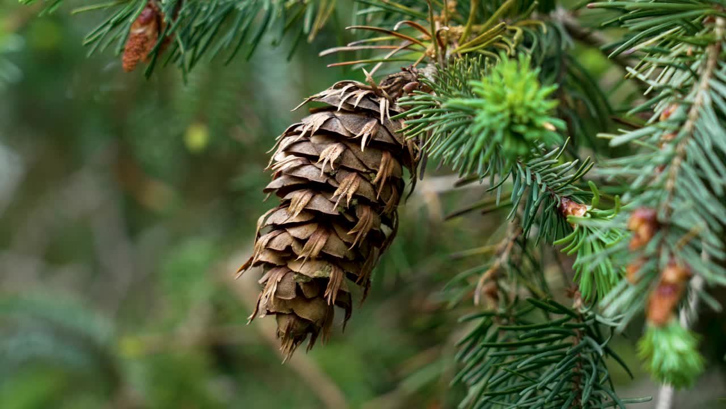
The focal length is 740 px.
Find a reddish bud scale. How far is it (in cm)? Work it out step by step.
Position in the image: (667, 294)
Edges: (653, 324), (680, 266)
Size in the image = sqrt((680 - 653)^2 + (324 - 266)^2) = 64 px
Physical size: about 1.4 cm
Distance = focal length * physical size / size in the image = 740 * 1.4 / 64 = 16.2 cm
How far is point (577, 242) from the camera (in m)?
0.200
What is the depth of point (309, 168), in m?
0.211
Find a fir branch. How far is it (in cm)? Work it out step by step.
Position in the image: (536, 359)
Edges: (459, 352), (648, 399)
Size in the image = sqrt((648 - 459)^2 + (399 - 352)^2) = 195 px
Physical size: about 5.9 cm
Distance = focal length * physical size / size in the image = 740 * 5.9 / 195 = 22.4 cm
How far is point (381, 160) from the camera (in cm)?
21.1
